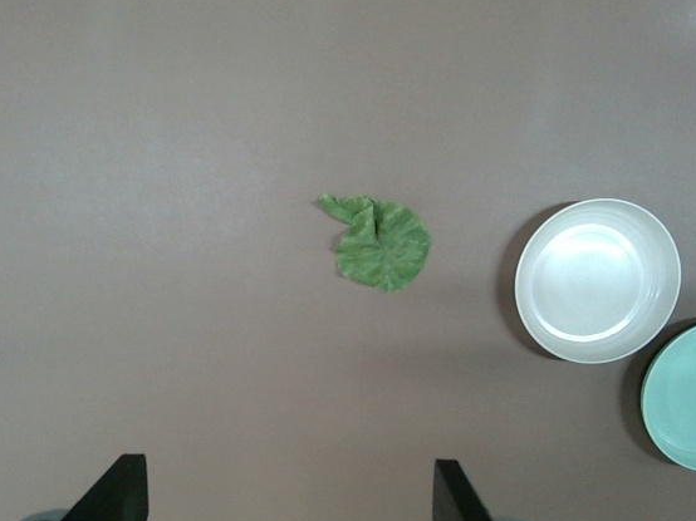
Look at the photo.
**Question:** To center the gripper on the leaf located at (x=383, y=250), go left or right? Tell me briefly.
**Answer:** Right, as far as I can tell.

**Question:** Based on the hand-eye camera, up or down to aim at the leaf located at (x=383, y=250)? Tell me briefly.
**Answer:** Should be up.

**Question:** Is the gripper going to be short of the leaf located at (x=383, y=250) even after moving 60 cm in the direction it points? Write 1 for yes and 0 for no.
**Answer:** 0

